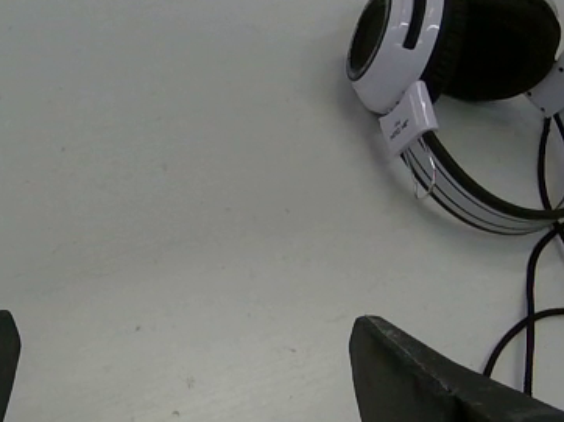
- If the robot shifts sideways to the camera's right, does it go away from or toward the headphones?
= toward
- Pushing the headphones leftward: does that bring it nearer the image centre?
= yes
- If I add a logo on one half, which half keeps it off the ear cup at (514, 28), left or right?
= left
